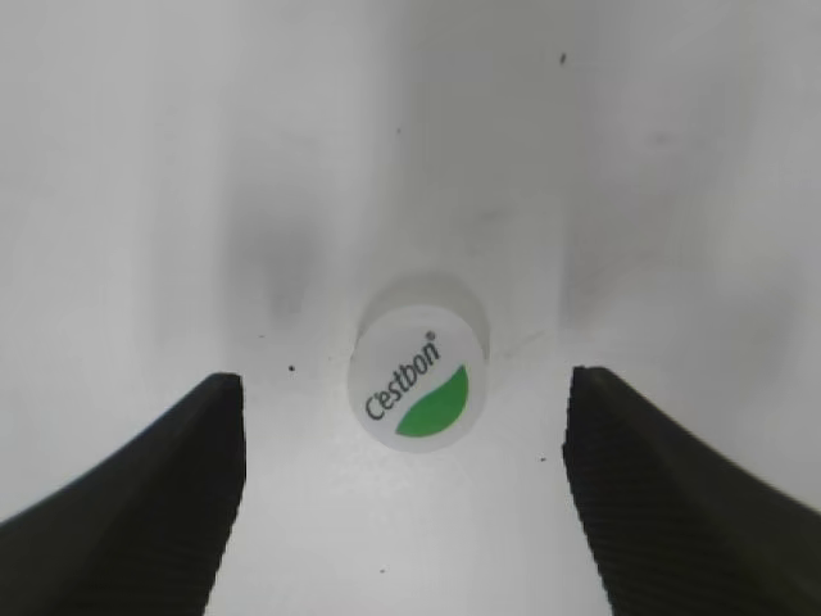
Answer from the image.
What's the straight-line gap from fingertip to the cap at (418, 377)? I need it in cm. 1.5
